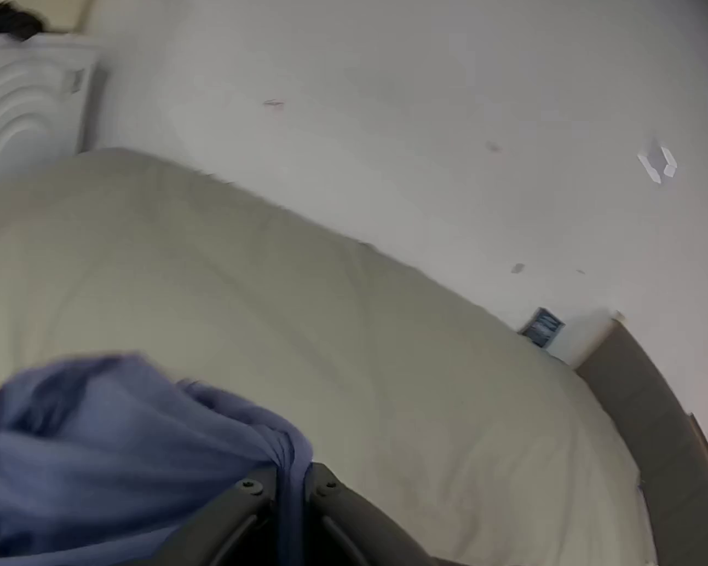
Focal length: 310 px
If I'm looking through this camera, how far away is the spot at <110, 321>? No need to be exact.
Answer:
27 cm, roughly.
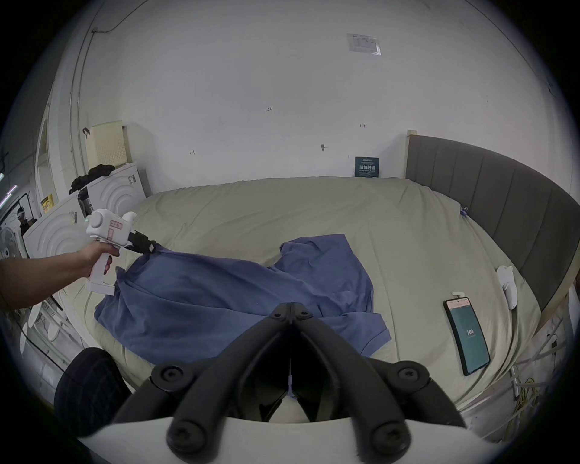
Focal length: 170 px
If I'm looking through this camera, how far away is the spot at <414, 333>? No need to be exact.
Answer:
20 cm, roughly.
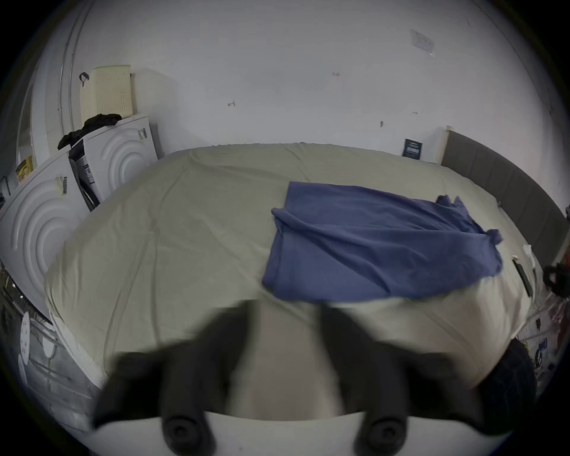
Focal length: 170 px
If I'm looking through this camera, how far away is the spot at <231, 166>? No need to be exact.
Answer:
57 cm, roughly.
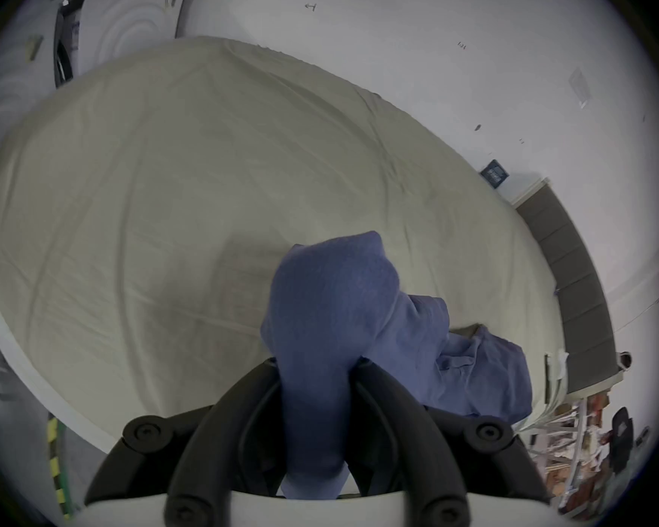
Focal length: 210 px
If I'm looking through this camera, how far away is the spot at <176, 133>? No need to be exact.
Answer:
18 cm, roughly.
